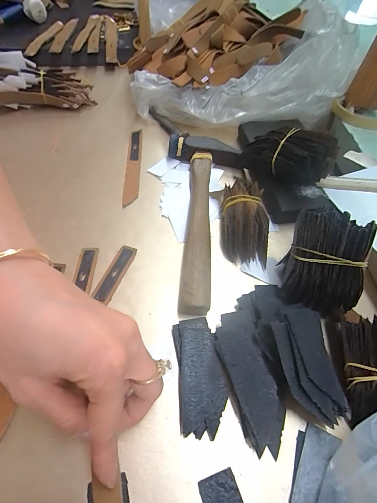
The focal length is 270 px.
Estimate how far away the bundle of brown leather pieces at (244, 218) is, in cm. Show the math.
Edges: (246, 179), (240, 264)
Physical span ≈ 8.3 cm
Apparent span = √((246 − 240)² + (264 − 179)²) = 85 px
Depth = focal length × physical span / apparent span = 270 × 8.3 / 85 = 26.4 cm
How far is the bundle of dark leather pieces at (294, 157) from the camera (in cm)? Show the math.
Edges: (241, 151), (329, 169)
Physical span ≈ 9.2 cm
Apparent span = √((329 − 241)² + (169 − 151)²) = 90 px
Depth = focal length × physical span / apparent span = 270 × 9.2 / 90 = 27.6 cm
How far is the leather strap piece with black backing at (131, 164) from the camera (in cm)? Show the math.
Edges: (135, 131), (129, 205)
Physical span ≈ 8.8 cm
Apparent span = √((135 − 129)² + (205 − 131)²) = 74 px
Depth = focal length × physical span / apparent span = 270 × 8.8 / 74 = 32.1 cm
